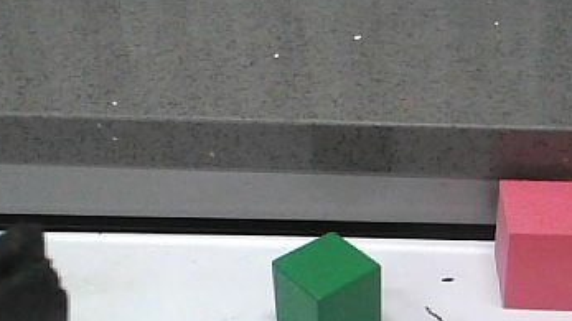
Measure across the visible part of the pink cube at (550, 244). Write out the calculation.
Actual size: about 8.2 cm
Edge pixels: (548, 308), (552, 181)
Size in the image = sqrt((552 - 548)^2 + (308 - 181)^2) = 127 px
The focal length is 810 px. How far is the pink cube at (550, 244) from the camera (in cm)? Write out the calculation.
Distance from the camera = focal length * actual size / size in the image = 810 * 8.2 / 127 = 52.3 cm
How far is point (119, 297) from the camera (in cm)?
53.4
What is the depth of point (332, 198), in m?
0.578
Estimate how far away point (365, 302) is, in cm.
48.4
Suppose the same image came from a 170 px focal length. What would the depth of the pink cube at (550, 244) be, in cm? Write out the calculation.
Distance from the camera = focal length * actual size / size in the image = 170 * 8.2 / 127 = 11.0 cm
